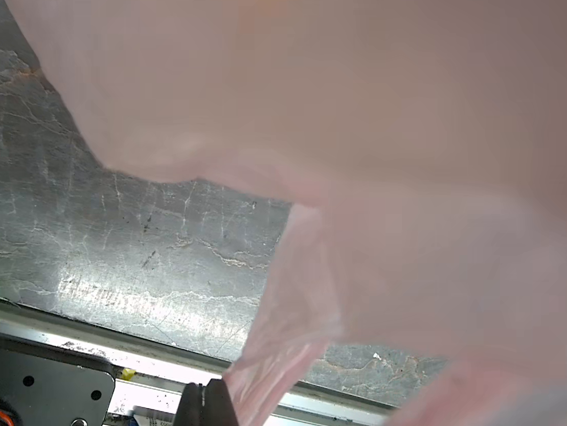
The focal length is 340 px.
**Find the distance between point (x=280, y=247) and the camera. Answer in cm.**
roughly 24.4 cm

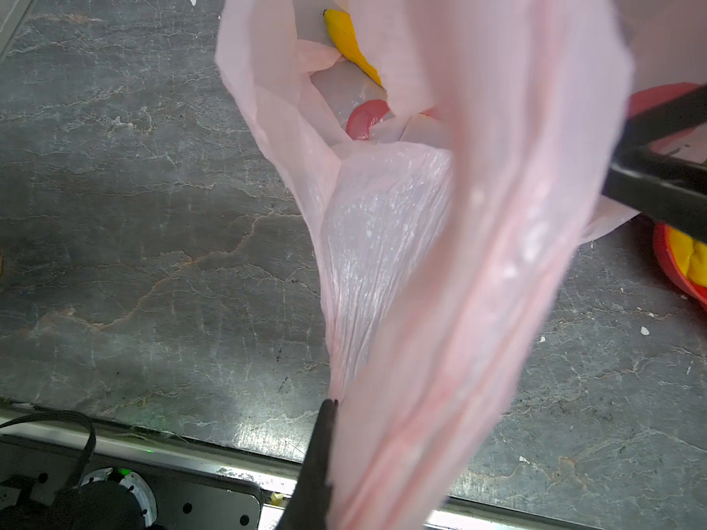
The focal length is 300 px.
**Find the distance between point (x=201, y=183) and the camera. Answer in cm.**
roughly 26.1 cm

